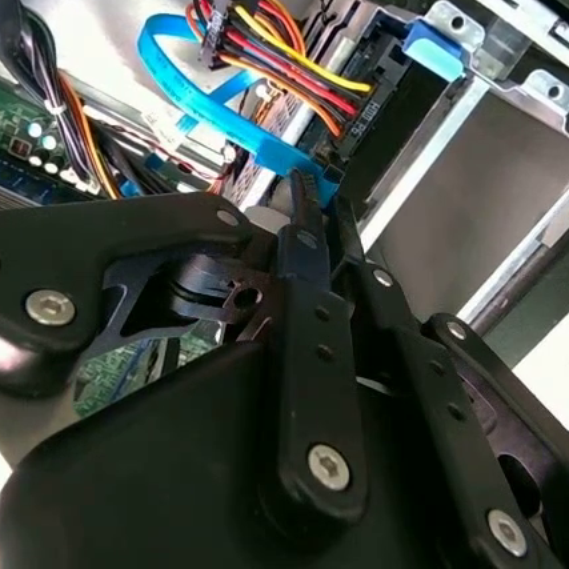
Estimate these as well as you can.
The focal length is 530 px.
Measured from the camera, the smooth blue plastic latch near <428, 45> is 139 millimeters away.
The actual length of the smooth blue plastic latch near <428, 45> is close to 18 millimeters.
